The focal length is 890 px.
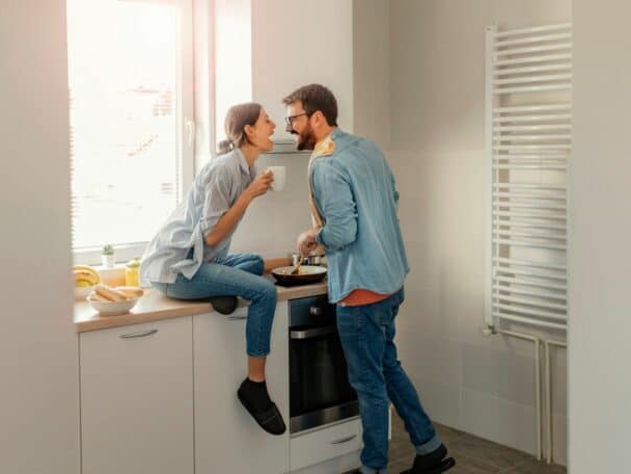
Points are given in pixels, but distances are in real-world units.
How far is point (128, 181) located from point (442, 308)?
5.60 feet

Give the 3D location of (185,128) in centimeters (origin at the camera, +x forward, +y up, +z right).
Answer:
(409, 50, -60)

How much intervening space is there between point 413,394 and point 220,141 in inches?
53.7

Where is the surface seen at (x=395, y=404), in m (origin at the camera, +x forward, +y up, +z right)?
(3.84, -0.73, 0.35)

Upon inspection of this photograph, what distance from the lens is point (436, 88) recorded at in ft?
14.6

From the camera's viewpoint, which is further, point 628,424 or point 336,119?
point 336,119

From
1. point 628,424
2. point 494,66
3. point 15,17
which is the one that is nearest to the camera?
point 628,424

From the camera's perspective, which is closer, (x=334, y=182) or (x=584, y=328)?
(x=584, y=328)

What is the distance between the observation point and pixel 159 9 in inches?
157

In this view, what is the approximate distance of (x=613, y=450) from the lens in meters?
2.16

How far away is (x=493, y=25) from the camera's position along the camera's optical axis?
410 centimetres

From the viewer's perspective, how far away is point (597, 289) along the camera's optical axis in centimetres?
216

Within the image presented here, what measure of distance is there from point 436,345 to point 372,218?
1300 millimetres

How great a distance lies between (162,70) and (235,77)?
0.36 m

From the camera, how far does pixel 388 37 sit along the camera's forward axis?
470 cm

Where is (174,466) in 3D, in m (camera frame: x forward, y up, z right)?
(3.37, -0.87, -0.54)

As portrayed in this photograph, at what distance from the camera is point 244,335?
3534mm

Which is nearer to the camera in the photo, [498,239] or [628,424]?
[628,424]

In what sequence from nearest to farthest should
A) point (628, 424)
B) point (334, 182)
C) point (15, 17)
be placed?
1. point (628, 424)
2. point (15, 17)
3. point (334, 182)

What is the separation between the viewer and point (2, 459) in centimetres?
286

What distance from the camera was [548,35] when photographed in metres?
3.82

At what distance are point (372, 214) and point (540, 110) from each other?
38.2 inches

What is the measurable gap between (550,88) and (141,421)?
220 centimetres
